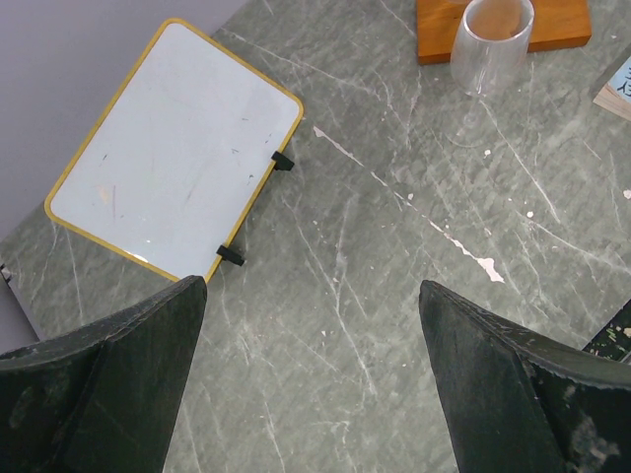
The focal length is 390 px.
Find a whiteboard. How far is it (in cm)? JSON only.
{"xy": [163, 182], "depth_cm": 48.7}
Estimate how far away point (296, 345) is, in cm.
48.0
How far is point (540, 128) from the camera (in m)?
0.481
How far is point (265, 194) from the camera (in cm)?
54.7
